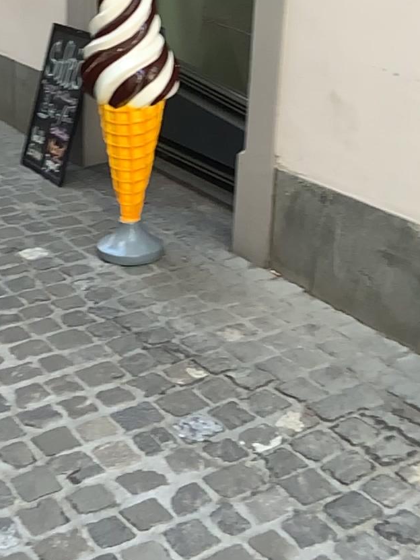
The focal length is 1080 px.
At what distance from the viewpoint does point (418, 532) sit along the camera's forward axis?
215 centimetres

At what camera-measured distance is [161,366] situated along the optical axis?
2743 millimetres

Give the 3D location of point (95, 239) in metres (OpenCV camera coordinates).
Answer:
(-0.37, -0.13, 3.53)

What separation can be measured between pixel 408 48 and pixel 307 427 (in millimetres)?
919

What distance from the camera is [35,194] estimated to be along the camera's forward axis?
3972 millimetres

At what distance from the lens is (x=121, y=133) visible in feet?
10.5

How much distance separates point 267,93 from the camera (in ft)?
10.2

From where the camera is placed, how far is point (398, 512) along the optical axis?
2.20m

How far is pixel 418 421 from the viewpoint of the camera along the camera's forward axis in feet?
8.19

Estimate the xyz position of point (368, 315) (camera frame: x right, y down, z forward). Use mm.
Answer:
(417, 91, 2928)

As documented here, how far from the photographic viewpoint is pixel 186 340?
287 cm

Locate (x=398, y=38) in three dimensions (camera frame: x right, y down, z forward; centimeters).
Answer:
(46, -58, 260)

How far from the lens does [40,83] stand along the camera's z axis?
4.21 metres
